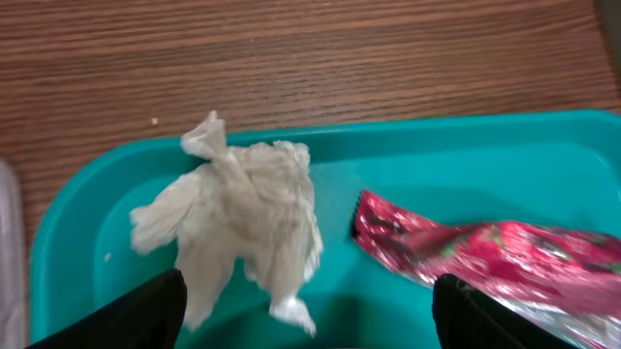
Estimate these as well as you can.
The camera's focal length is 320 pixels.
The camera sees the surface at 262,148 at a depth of 12.2 cm.
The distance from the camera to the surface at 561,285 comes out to 14.0 cm.
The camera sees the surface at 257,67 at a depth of 16.3 cm.
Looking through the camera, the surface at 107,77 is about 15.2 cm away.
